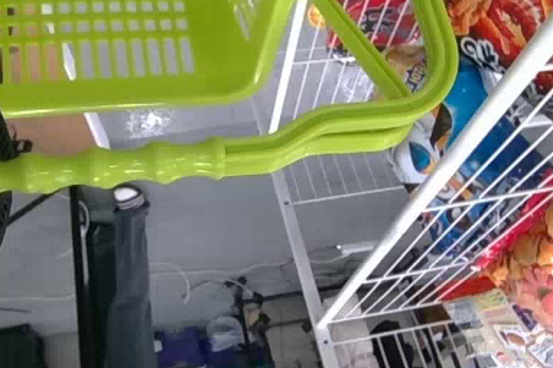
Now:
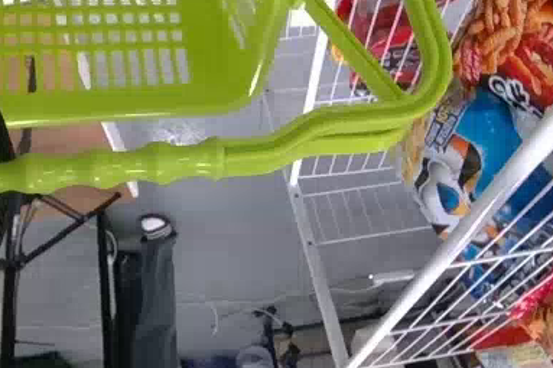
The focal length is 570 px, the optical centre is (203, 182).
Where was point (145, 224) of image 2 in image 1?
[117, 194]
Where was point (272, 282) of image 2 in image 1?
[243, 252]
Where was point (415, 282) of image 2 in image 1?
[391, 227]
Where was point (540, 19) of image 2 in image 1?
out of view
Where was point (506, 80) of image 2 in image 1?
[477, 41]
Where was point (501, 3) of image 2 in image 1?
out of view
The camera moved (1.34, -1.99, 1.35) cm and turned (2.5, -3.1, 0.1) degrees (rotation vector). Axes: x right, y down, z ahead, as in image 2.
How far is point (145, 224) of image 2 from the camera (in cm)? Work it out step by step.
Same point in image 1: (117, 194)
Lens distortion: small
Corrected for the turn = (117, 194) rotated by (-2.5, 3.1, -0.1) degrees = (148, 219)
Disparity in y = 219 - 224 = -5 px, too small to triangulate
Depth ≈ 234.4 cm
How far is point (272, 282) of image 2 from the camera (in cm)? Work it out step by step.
Same point in image 1: (243, 252)
Lens distortion: small
Corrected for the turn = (243, 252) rotated by (-2.5, 3.1, -0.1) degrees = (275, 278)
Disparity in y = 278 - 282 = -4 px, too small to triangulate
Depth ≈ 313.1 cm
